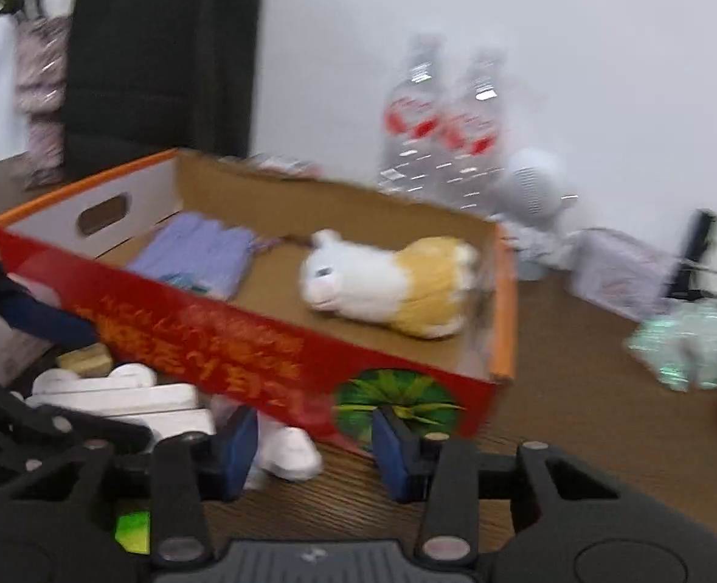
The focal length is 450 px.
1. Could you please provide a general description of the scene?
An open cardboard box with a red printed front stands on a brown table and holds a purple cloth and a white and yellow plush toy. Two clear bottles with red labels and several other items stand behind it near a pale wall. Parts of a dark gripper with blue pads are visible in the foreground.
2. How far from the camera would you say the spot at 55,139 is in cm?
53cm
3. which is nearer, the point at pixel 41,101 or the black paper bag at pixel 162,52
The black paper bag
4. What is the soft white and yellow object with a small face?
It is a plush toy resembling an animal.
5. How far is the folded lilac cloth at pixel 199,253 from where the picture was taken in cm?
36cm
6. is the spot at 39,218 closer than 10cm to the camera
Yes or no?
No
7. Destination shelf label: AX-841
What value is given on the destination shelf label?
The destination shelf label is AX-841.
